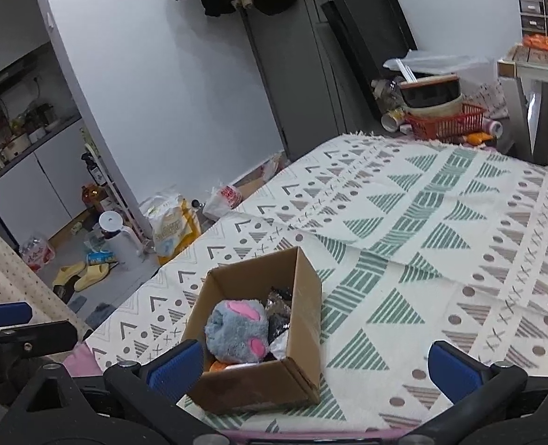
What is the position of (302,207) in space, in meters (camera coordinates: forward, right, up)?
(0.753, 0.061, 0.033)

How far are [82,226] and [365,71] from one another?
2266 mm

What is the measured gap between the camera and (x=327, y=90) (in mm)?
1571

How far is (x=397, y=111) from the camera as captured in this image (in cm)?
99.8

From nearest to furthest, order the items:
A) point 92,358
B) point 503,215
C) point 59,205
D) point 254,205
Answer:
point 503,215 < point 92,358 < point 254,205 < point 59,205

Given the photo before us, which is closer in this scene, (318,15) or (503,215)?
(503,215)

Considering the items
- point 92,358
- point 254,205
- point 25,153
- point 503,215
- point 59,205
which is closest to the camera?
point 503,215

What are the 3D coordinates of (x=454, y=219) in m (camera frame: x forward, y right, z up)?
(0.538, 0.303, 0.010)

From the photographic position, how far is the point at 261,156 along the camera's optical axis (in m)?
1.970

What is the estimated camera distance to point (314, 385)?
348 mm

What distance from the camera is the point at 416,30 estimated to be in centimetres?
105.7

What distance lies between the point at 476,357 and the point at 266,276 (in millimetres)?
310

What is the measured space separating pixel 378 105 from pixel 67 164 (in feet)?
7.439

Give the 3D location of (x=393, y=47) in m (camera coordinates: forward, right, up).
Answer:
(0.992, 0.366, 0.581)

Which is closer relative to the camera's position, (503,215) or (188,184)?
(503,215)

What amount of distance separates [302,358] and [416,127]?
0.697m

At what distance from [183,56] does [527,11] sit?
142.8cm

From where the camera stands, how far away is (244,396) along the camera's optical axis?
14.16 inches

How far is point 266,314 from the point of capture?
1.488ft

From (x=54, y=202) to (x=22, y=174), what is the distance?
1.147 feet

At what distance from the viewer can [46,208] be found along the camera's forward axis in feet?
7.407

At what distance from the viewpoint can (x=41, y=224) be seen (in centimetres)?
225.7

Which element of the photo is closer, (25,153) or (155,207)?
(155,207)
